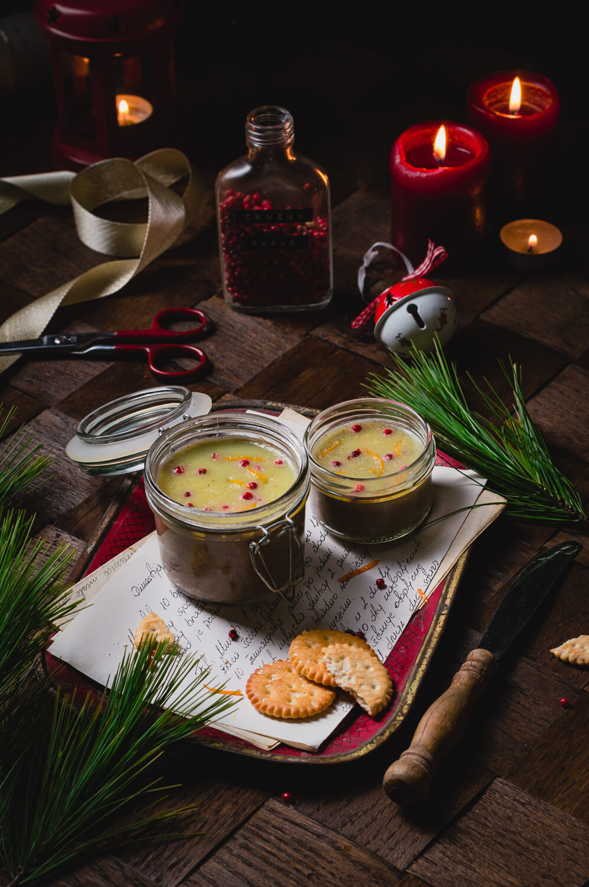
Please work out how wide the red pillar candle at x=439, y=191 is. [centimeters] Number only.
6.5
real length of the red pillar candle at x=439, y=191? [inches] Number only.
4.1
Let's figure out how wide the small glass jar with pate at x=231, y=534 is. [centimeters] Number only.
7.9
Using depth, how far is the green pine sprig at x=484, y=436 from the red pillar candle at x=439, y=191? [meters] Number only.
0.224
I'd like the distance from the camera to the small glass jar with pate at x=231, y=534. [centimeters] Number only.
74.3
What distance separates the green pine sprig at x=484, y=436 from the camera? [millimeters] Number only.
858
